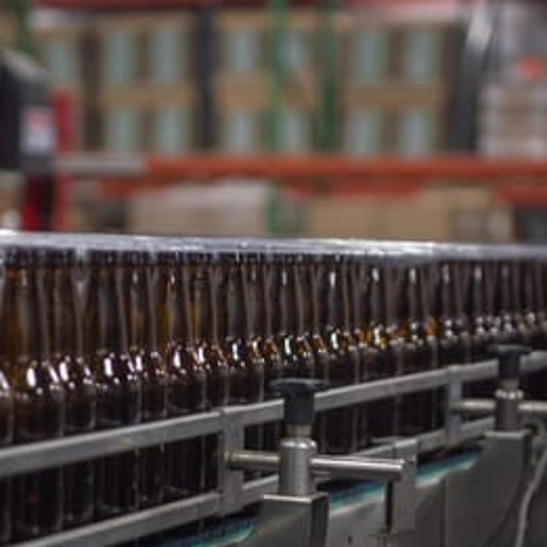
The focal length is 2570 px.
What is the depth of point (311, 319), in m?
2.300
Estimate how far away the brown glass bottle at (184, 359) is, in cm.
208.0
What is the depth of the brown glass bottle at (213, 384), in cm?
212.4
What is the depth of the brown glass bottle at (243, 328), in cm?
217.5
